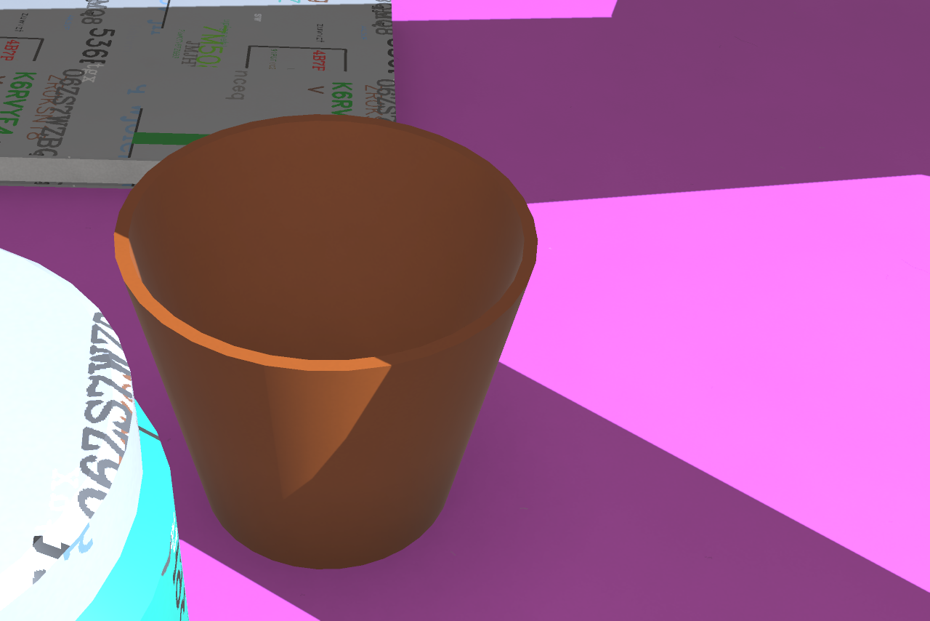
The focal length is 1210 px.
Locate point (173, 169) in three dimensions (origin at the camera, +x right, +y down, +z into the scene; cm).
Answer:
(-6.7, -3.3, 27.9)

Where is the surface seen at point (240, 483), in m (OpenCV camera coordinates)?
(-0.050, 0.039, 0.271)

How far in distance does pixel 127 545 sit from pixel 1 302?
0.109 ft

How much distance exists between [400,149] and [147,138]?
0.460 ft

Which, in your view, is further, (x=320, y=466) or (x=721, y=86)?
(x=721, y=86)

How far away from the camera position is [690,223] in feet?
1.353

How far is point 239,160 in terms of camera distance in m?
0.294

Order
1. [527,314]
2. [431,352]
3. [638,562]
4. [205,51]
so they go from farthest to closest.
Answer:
[205,51] → [527,314] → [638,562] → [431,352]

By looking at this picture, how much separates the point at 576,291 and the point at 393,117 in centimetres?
9.8

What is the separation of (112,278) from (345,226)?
95 millimetres

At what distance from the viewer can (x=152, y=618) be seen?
0.464ft

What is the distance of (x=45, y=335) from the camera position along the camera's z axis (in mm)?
143

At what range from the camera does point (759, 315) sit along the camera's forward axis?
378mm

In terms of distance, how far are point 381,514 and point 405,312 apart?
0.062 metres

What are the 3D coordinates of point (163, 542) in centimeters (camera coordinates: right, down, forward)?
(-3.6, 2.8, 14.5)

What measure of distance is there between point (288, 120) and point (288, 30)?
0.184 metres

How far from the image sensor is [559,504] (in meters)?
0.314

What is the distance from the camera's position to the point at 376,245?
31.4 cm

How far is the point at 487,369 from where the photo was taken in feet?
0.860

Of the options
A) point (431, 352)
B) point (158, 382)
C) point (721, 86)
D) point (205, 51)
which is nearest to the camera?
point (431, 352)

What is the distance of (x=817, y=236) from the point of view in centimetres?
41.2

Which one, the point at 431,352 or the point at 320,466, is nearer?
the point at 431,352
